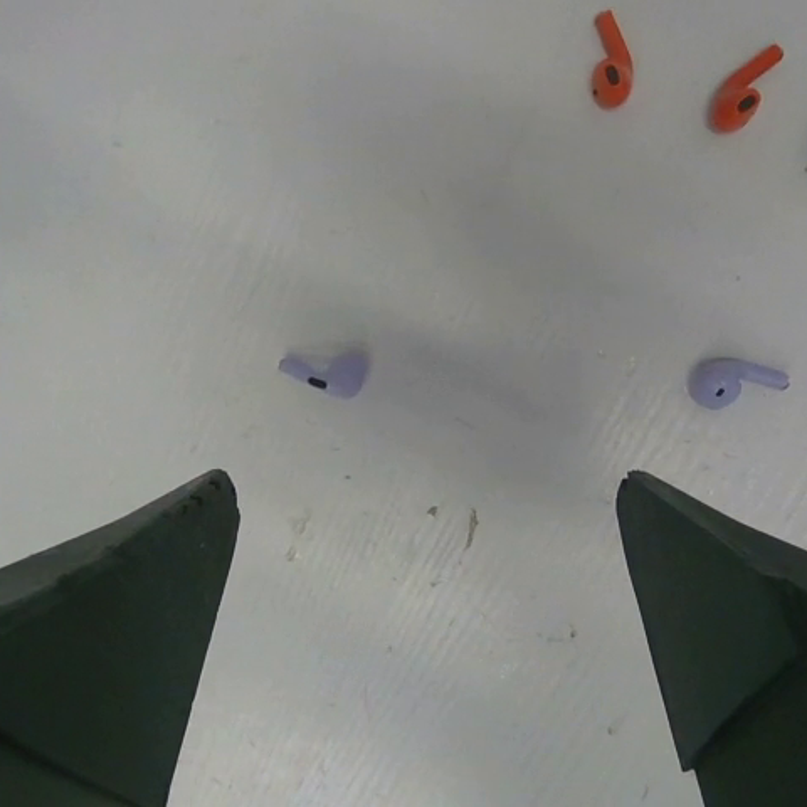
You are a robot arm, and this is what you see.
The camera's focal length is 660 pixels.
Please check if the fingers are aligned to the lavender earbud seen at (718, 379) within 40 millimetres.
no

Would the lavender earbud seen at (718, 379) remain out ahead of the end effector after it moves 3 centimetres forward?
yes

